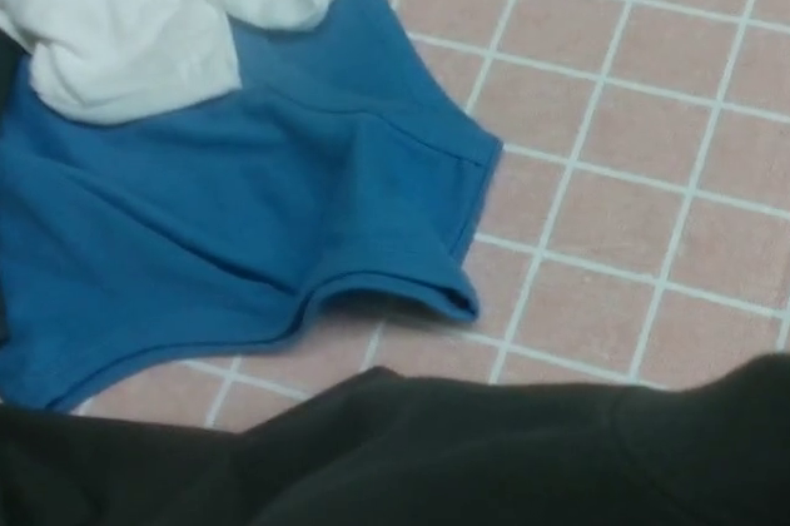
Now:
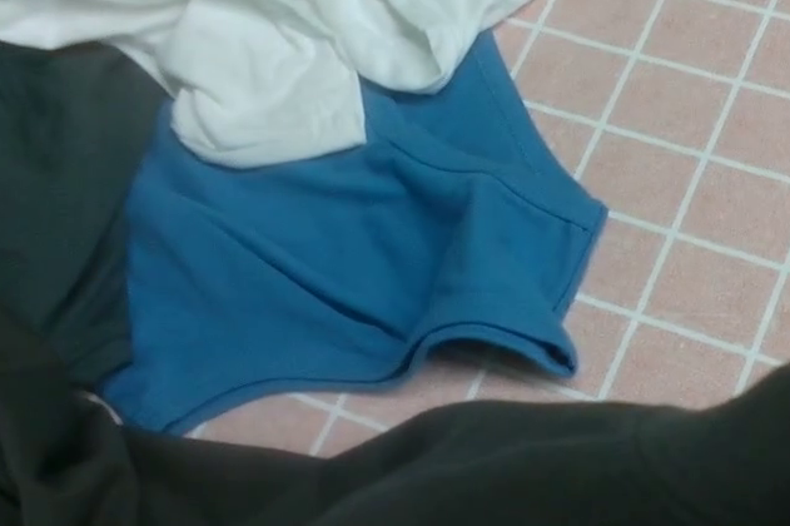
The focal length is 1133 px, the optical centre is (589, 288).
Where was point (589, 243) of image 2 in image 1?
[484, 179]
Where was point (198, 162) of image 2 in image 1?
[62, 121]
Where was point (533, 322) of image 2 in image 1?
[431, 267]
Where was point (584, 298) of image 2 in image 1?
[482, 238]
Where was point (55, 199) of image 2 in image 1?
out of view
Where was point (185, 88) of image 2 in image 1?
[42, 42]
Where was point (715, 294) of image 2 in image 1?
[619, 223]
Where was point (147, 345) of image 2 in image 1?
[23, 320]
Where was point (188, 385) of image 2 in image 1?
[70, 359]
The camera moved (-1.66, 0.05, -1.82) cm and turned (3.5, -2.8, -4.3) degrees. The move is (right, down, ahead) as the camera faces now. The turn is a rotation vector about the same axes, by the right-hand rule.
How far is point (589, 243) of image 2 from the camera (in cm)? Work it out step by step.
Match in image 1: (484, 179)
Lens distortion: small
With the camera's turn undone = (484, 179) rotated by (-3.5, 2.8, 4.3) degrees = (546, 243)
Disparity in x = 546 − 589 = -43 px
Pixels from centre = 546 − 589 = -43 px
Depth = (focal length × move right − pixels from centre × move ahead) / disparity = (1133 × (-1.66) − (-43) × (-1.82)) / (-43) = (-1880.78 − 78.26) / (-43) = -1959.04 / (-43) = 45.6 cm
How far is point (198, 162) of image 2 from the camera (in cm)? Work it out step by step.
Match in image 1: (62, 121)
Lens distortion: small
With the camera's turn undone = (62, 121) rotated by (-3.5, 2.8, 4.3) degrees = (143, 158)
Disparity in x = 143 − 198 = -55 px
Pixels from centre = 143 − 589 = -446 px
Depth = (focal length × move right − pixels from centre × move ahead) / disparity = (1133 × (-1.66) − (-446) × (-1.82)) / (-55) = (-1880.78 − 811.72) / (-55) = -2692.5 / (-55) = 49.0 cm
